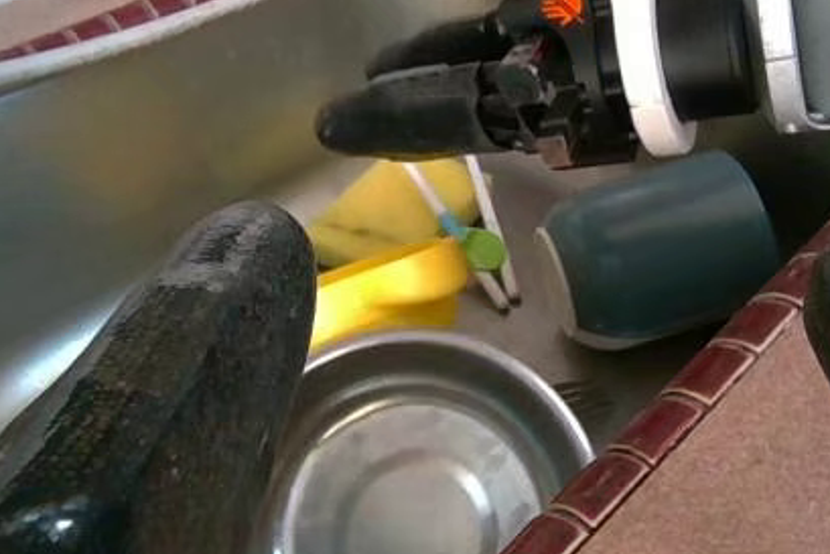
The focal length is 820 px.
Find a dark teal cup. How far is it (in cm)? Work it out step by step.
Position in the image: (662, 244)
Opposite edges: (563, 282), (768, 217)
Size in pixels = sqrt((768 - 563)^2 + (282 - 217)^2) = 215 px
True size: about 9.5 cm
Distance from the camera = focal length * true size / size in pixels = 820 * 9.5 / 215 = 36.2 cm
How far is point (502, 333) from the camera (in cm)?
41.3
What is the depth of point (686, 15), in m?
0.22
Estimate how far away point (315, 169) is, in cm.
47.9
